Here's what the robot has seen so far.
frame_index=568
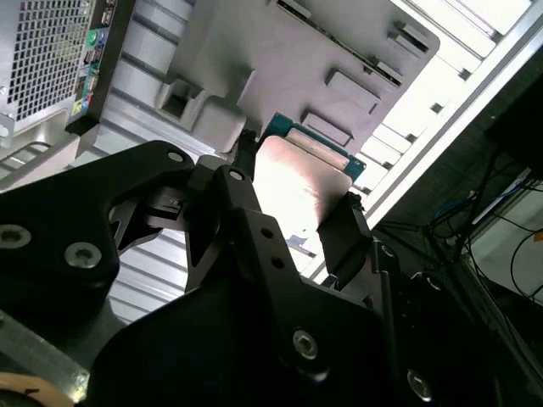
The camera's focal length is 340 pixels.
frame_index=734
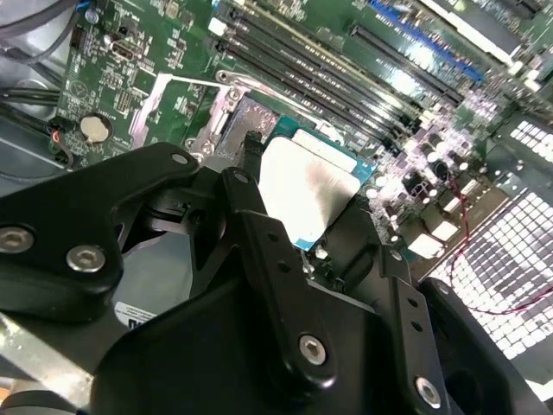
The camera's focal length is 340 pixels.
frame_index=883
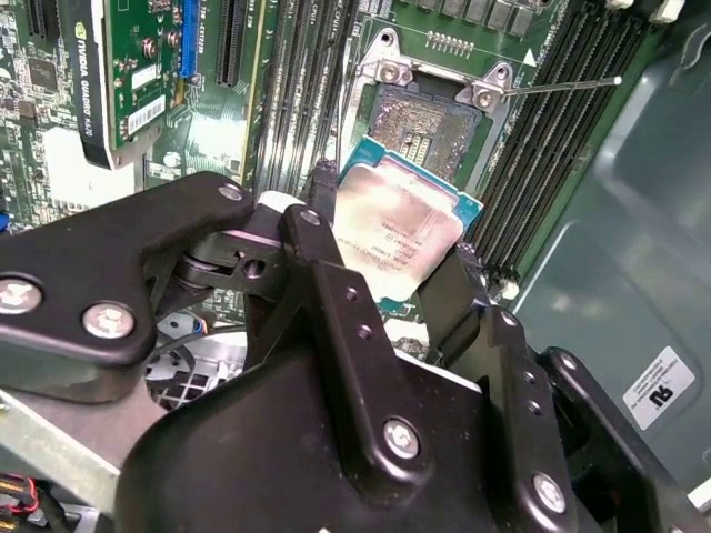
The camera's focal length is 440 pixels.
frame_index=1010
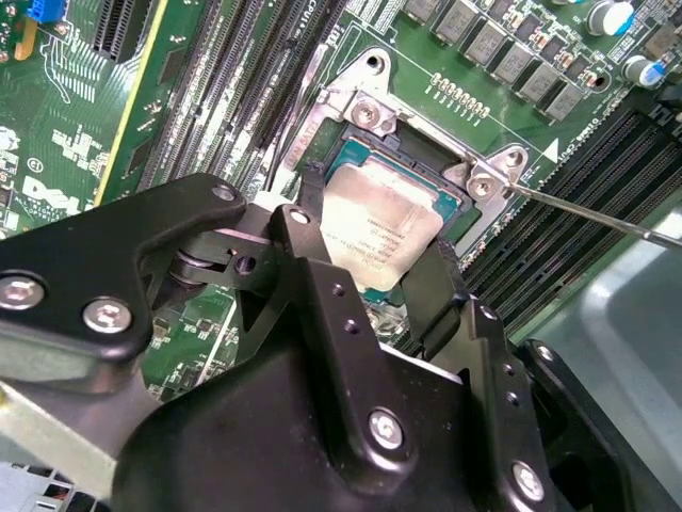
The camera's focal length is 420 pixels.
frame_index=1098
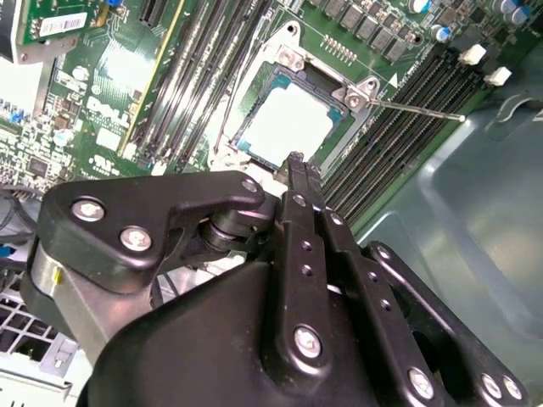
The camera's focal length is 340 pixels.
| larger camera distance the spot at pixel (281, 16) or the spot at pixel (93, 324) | spot at pixel (281, 16) |
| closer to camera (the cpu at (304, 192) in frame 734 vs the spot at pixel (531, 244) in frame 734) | cpu at (304, 192) in frame 734 |
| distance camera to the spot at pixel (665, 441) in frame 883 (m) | 0.152 |
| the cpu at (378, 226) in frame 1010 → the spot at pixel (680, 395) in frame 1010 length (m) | 0.105 |
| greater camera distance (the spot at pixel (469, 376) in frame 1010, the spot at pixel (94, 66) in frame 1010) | spot at pixel (94, 66) in frame 1010 |
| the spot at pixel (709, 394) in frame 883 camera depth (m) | 0.141 |
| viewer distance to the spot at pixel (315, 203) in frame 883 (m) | 0.124 |
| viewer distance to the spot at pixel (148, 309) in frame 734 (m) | 0.211 |
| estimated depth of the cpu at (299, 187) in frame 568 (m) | 0.143 |
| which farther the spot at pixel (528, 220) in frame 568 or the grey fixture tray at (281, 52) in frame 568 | spot at pixel (528, 220) in frame 568 |
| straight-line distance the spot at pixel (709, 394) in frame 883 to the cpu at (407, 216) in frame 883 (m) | 0.114 |
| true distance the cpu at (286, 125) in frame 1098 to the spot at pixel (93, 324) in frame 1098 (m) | 0.161 |
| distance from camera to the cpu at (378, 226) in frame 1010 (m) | 0.144 |
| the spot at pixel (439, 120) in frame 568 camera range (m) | 0.362 |
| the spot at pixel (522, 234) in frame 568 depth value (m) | 1.276 |
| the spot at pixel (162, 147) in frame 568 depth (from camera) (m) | 0.106 |
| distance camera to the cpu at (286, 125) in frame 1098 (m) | 0.202 |
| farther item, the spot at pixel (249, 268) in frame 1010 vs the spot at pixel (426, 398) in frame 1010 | spot at pixel (249, 268) in frame 1010 |
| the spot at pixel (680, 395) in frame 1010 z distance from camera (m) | 0.126 |
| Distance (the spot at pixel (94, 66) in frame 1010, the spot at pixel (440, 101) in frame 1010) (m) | 0.107 |
